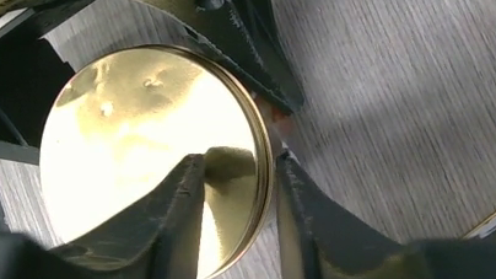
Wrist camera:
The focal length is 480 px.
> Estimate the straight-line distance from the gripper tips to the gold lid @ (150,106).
1.4in
